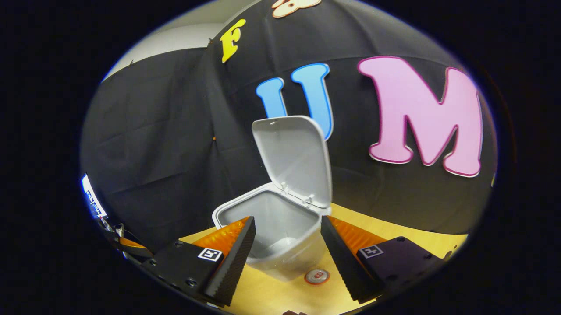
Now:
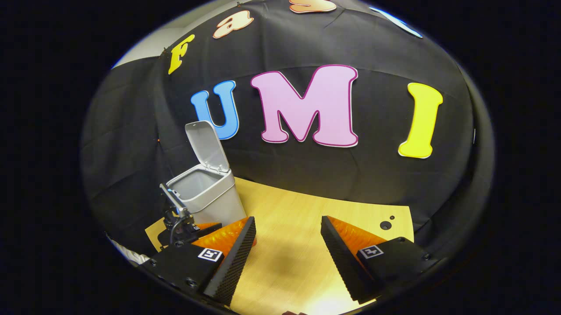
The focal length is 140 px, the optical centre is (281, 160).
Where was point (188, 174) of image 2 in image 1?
[254, 195]
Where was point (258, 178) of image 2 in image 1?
[343, 201]
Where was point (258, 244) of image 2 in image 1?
[329, 290]
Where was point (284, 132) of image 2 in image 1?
[407, 149]
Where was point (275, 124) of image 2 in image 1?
[397, 135]
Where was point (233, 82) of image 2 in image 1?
[325, 66]
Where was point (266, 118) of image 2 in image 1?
[384, 124]
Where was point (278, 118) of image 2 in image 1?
[403, 127]
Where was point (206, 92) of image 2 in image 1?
[279, 80]
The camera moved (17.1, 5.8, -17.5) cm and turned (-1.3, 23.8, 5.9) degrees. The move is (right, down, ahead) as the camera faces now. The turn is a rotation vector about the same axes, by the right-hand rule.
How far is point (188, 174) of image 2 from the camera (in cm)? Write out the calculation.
Same point in image 1: (254, 195)
Lens distortion: too large to triangulate
Depth ≈ 46.7 cm
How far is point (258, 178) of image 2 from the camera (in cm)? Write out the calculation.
Same point in image 1: (343, 201)
Lens distortion: too large to triangulate
Depth ≈ 78.7 cm
